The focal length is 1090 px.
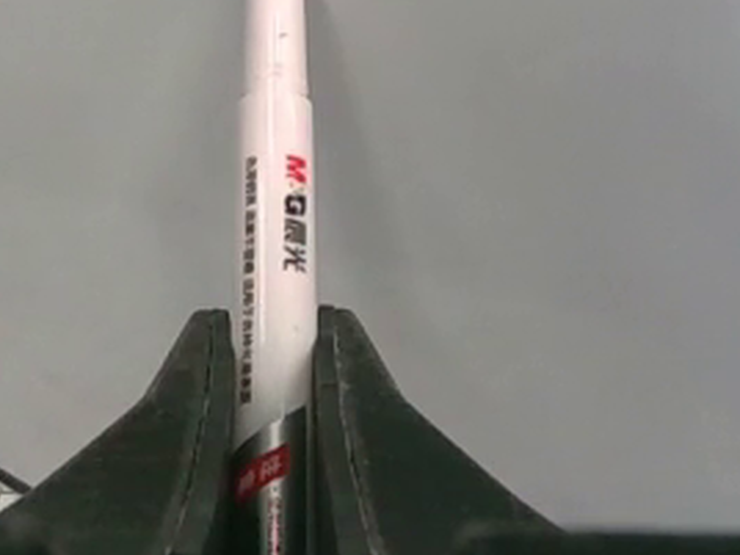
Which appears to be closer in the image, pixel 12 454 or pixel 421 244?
pixel 421 244

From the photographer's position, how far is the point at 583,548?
3.4 cm

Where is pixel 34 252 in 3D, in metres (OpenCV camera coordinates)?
(-0.073, -0.005, 0.232)

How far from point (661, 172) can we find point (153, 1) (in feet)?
0.27

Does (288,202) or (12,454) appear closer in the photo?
(288,202)

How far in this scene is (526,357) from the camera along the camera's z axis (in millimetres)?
194

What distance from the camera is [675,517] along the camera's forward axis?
208mm

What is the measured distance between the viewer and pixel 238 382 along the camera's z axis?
0.11 metres

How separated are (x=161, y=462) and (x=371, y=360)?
35mm

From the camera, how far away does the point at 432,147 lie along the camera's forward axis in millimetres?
170

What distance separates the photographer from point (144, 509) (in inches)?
3.04

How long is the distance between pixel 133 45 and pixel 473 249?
0.07 metres

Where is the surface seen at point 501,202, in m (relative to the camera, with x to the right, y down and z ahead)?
(0.020, -0.012, 0.172)

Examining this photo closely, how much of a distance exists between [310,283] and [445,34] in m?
0.05

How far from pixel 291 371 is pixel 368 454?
1.06 inches

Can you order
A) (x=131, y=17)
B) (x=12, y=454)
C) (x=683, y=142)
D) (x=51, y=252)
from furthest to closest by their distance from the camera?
1. (x=12, y=454)
2. (x=51, y=252)
3. (x=131, y=17)
4. (x=683, y=142)

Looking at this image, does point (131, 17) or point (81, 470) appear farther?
point (131, 17)

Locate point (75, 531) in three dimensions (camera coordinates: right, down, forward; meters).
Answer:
(-0.009, 0.008, 0.033)

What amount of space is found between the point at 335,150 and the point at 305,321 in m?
0.06

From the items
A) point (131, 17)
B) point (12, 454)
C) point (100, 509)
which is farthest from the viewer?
point (12, 454)

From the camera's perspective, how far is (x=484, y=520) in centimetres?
7.8

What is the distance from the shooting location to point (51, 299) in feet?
0.79

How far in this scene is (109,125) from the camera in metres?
0.19
